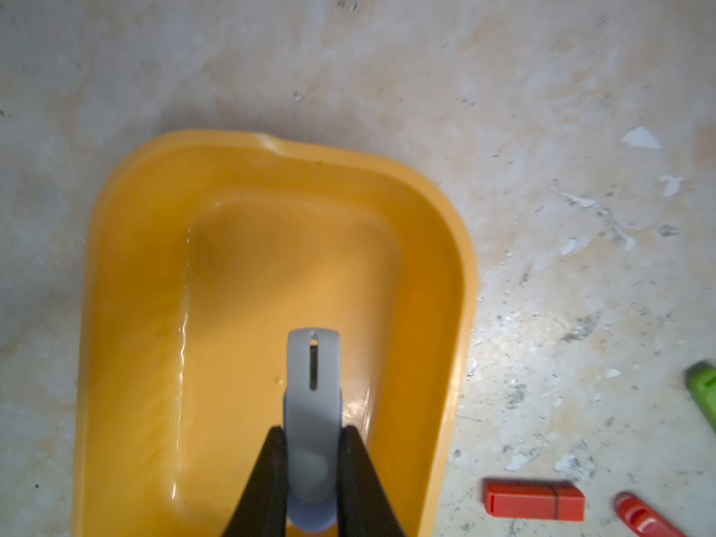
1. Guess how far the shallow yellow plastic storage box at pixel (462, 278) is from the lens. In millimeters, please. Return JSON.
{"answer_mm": 120}
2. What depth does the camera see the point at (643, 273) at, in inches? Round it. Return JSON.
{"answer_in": 8}
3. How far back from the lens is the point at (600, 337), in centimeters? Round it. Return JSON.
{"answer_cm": 20}
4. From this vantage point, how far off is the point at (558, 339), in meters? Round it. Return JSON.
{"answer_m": 0.20}
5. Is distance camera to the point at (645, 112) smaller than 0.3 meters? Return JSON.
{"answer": true}
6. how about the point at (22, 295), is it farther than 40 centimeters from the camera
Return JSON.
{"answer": false}
